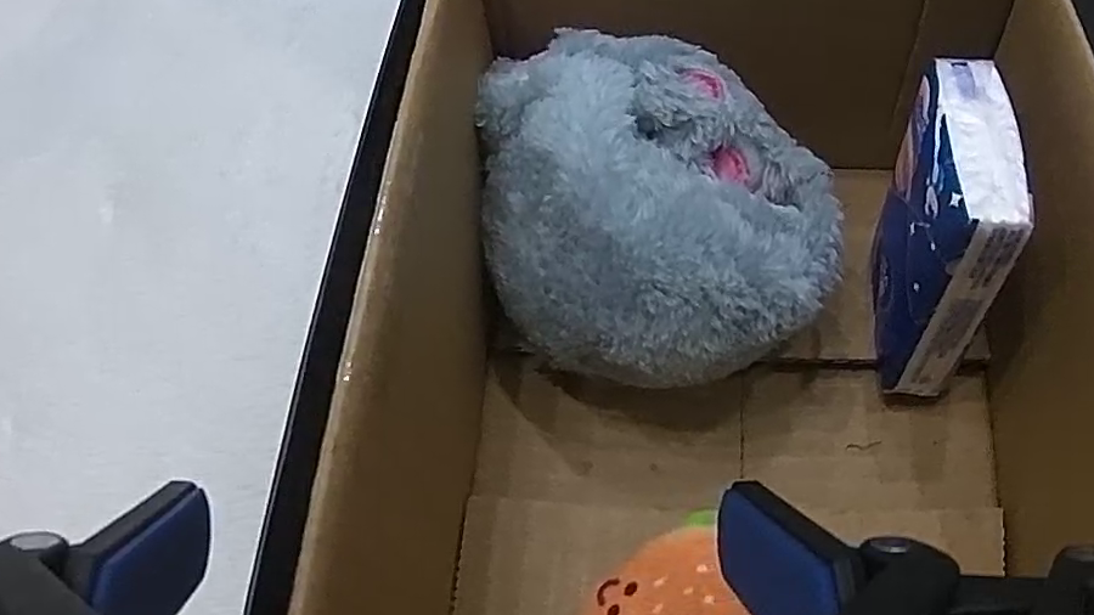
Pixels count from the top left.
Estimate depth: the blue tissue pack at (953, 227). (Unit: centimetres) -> About 17.0 centimetres.
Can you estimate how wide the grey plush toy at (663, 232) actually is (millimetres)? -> About 87 millimetres.
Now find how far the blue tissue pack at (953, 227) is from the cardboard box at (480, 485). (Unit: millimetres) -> About 135 millimetres.
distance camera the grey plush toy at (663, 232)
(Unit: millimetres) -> About 185 millimetres.
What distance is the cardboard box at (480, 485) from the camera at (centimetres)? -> About 23.6 centimetres.
